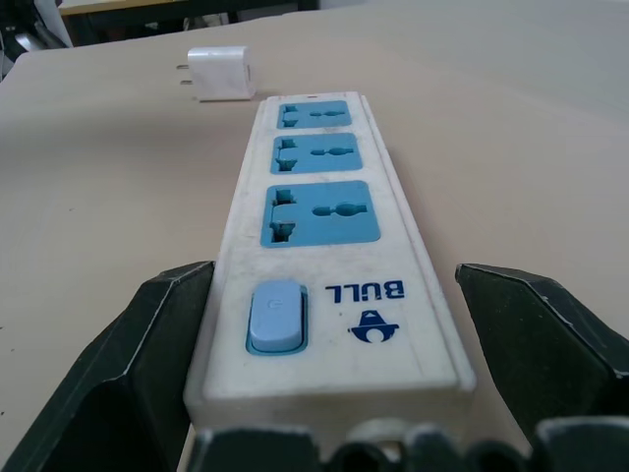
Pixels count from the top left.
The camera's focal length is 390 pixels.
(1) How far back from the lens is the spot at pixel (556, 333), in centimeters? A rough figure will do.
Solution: 6 cm
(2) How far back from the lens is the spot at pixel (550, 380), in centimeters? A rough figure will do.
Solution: 7 cm
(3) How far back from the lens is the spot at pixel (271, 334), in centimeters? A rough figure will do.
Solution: 8 cm
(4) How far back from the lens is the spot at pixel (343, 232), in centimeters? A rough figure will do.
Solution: 11 cm
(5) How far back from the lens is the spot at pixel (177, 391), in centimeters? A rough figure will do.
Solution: 7 cm
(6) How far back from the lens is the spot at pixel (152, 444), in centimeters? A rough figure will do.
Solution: 6 cm
